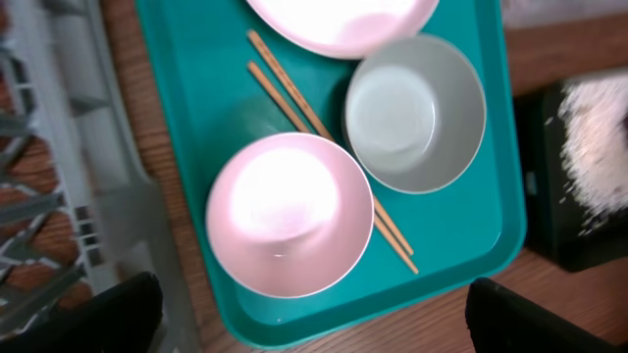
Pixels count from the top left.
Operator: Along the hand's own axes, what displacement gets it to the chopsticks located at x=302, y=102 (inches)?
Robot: 0.4 to the left, 0.5 up, 7.6 forward
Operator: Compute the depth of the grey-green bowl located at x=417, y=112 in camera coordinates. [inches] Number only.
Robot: 11.2
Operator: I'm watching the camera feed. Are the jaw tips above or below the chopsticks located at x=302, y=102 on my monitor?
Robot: below
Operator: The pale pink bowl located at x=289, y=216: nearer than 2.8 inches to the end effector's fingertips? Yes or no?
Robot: no
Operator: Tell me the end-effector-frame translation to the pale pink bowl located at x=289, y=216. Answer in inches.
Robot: 0.8 to the left, 3.0 down, 6.2 forward
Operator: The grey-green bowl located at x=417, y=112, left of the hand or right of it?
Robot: right
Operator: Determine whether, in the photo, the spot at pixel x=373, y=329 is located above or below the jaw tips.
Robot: below
